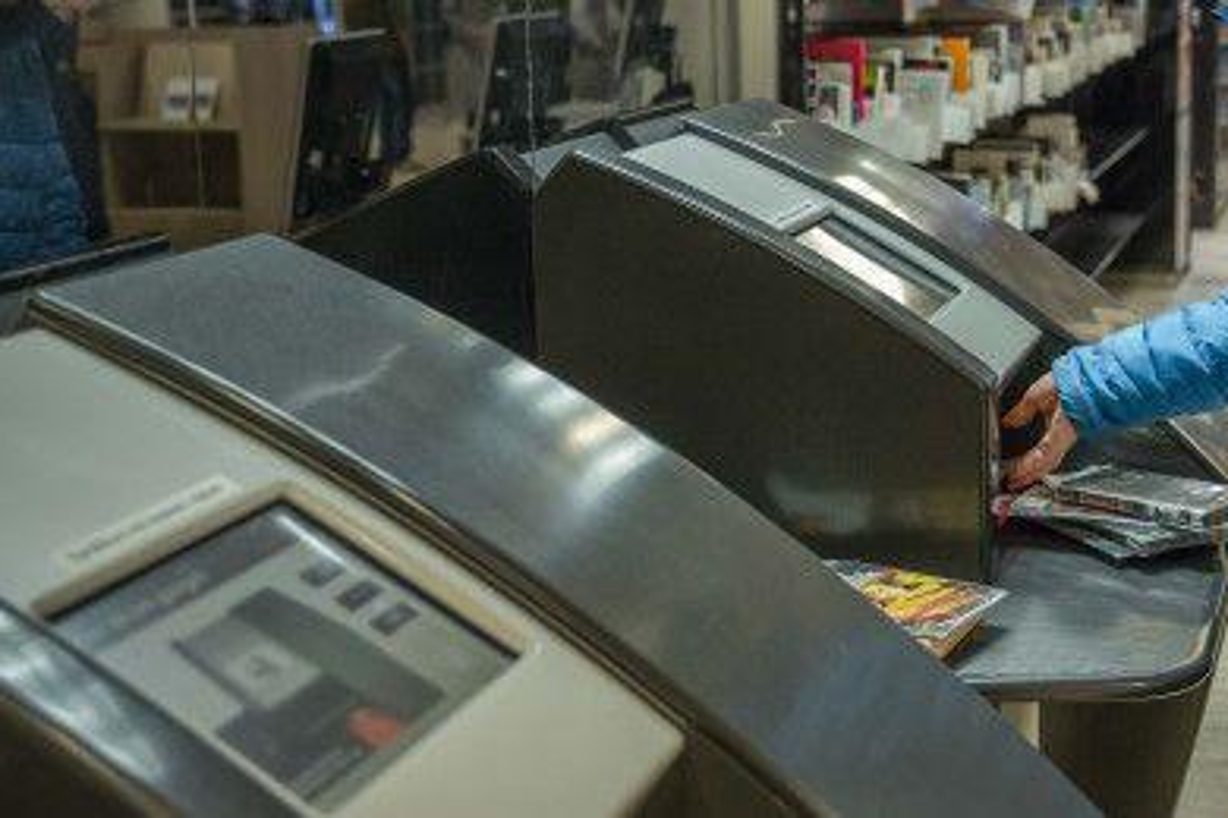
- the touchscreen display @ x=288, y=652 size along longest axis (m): 0.28
